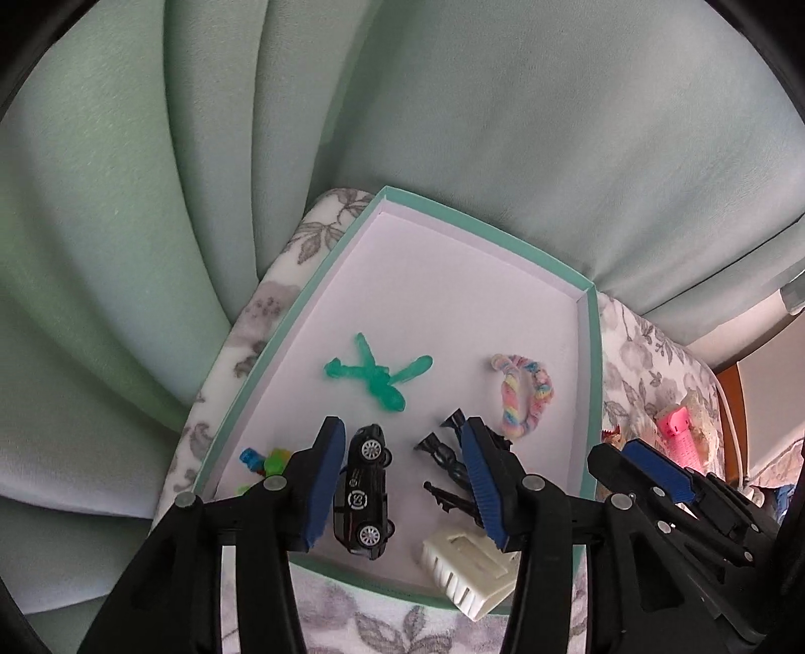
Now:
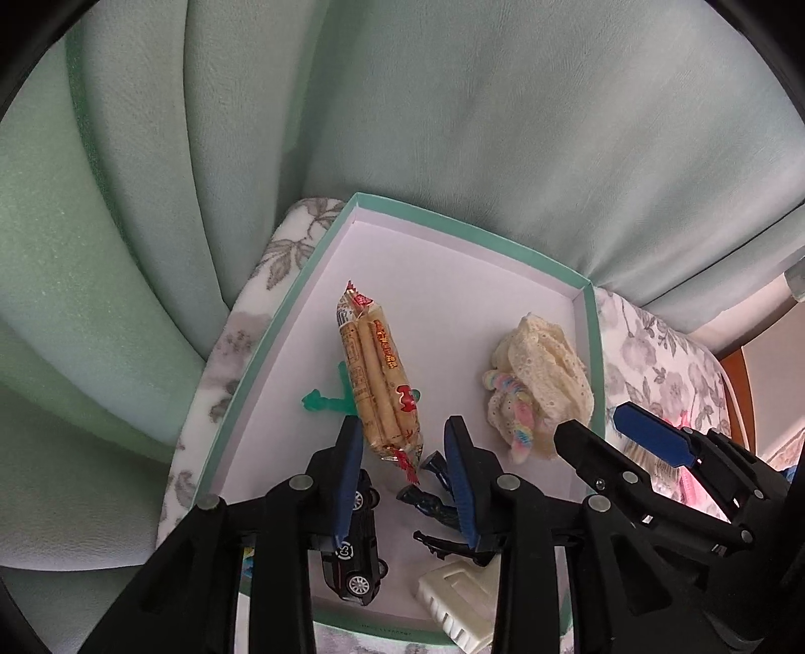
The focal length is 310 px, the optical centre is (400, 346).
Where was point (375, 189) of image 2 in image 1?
[402, 185]
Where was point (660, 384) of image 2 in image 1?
[655, 387]
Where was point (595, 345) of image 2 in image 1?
[595, 344]
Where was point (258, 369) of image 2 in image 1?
[287, 331]
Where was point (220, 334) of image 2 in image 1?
[250, 299]
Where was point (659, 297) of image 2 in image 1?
[657, 306]
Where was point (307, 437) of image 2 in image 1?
[326, 401]
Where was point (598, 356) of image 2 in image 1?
[598, 355]
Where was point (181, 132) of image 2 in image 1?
[247, 109]
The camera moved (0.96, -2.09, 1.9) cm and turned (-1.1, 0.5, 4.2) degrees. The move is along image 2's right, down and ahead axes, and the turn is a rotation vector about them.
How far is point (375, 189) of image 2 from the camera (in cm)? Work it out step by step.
In image 1: (402, 185)
Lens distortion: too large to triangulate
Estimated depth ≈ 24.2 cm
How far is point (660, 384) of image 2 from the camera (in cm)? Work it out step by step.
In image 1: (655, 387)
Lens distortion: too large to triangulate
Estimated depth ≈ 24.8 cm
